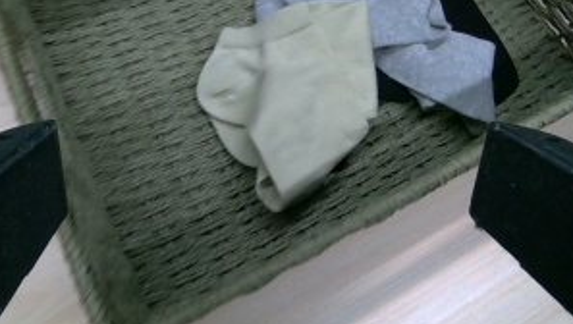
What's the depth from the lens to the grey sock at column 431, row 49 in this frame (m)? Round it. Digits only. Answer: 0.31
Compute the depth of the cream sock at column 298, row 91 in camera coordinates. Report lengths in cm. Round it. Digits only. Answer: 27
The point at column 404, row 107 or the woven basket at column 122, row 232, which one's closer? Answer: woven basket at column 122, row 232
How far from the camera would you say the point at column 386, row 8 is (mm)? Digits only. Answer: 313
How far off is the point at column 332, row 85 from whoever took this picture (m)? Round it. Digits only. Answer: 0.28
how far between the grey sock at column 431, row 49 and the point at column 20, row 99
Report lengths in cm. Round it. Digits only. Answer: 26
